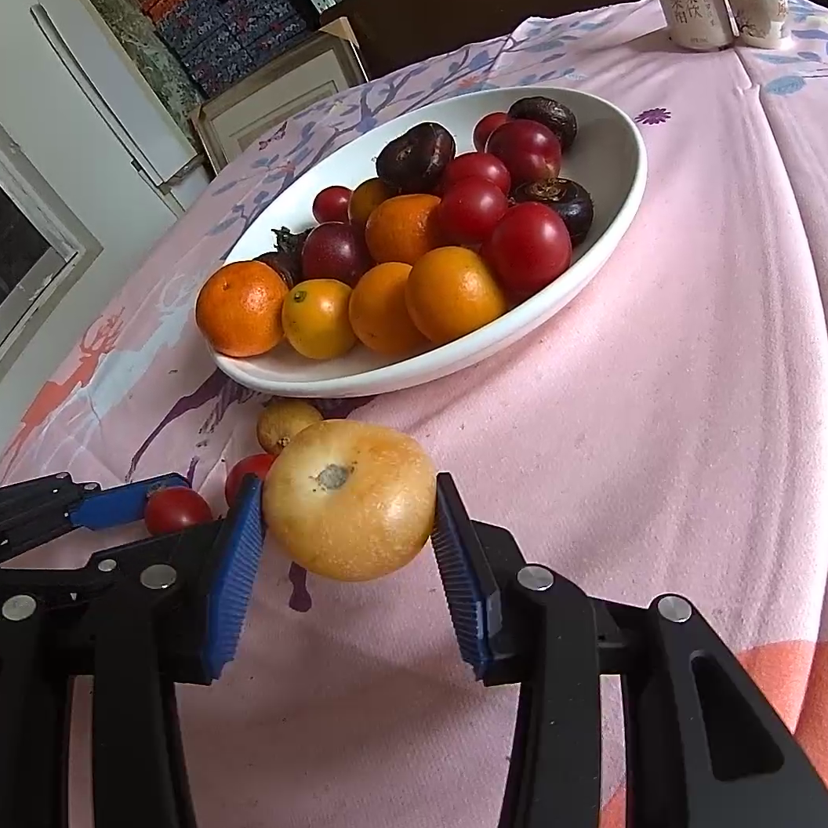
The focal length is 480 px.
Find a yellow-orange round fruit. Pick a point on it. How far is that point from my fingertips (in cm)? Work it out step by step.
Where the fingertips would meet: pixel (353, 498), depth ≈ 12.9 cm
Yellow-orange round fruit: pixel (350, 508), depth ≈ 10.6 cm
Forward = object depth - fingertip depth = 10.6 - 12.9 = -2.3 cm
Right of the fingertips ≈ -0.1 cm
Down from the fingertips ≈ -0.4 cm
Straight-line distance = √(forward² + right² + down²) = √((-2.3)² + (-0.1)² + (-0.4)²) = 2.3 cm
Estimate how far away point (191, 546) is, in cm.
8.9
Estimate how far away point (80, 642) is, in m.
0.060
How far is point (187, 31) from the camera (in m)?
1.304
